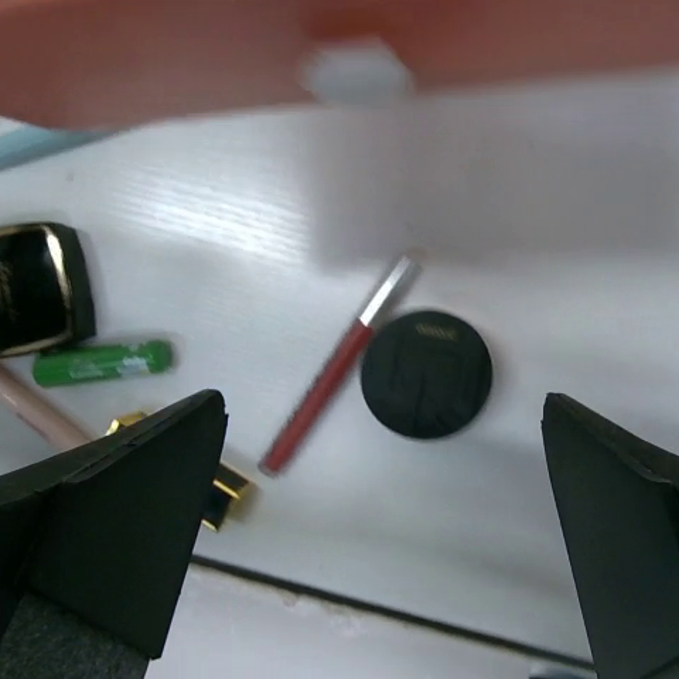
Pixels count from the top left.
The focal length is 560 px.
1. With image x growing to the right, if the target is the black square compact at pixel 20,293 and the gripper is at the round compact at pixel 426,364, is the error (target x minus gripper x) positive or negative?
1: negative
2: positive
1
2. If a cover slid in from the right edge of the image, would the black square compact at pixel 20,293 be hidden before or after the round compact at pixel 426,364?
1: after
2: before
1
